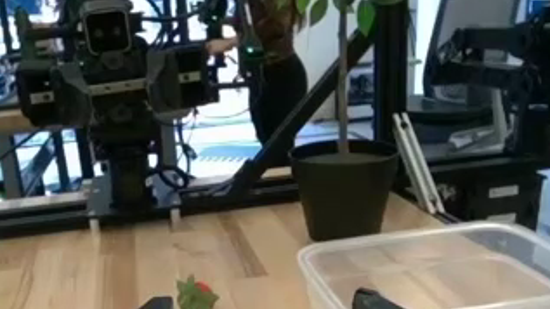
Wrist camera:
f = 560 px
I'd like the distance from the camera to pixel (521,259).
41.9 centimeters
Estimate the real-world distance between pixel (521,259) and pixel (198,306).
25.1 centimeters
What's the z-distance of pixel (401,264) from the camera?
42.6 centimeters
How much distance separates the camera from pixel (209,54)?
62.8 centimeters
From the camera's viewpoint, is pixel (198,306) closer in than pixel (505,92)?
Yes
Based on this photo, what's the distance between pixel (63,264) and pixel (505,92)?
70.9 centimeters
